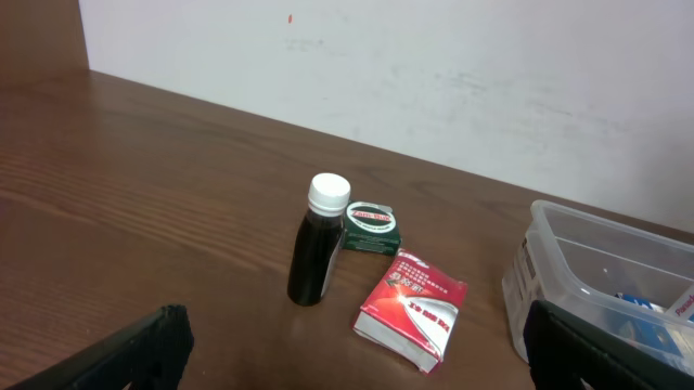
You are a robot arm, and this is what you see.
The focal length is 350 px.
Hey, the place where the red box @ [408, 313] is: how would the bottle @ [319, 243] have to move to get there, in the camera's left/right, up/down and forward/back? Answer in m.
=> right by 0.068, then down by 0.056, then forward by 0.008
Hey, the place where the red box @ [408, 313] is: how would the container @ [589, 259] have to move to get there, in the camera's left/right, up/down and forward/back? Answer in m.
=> left by 0.178, then down by 0.033, then back by 0.051
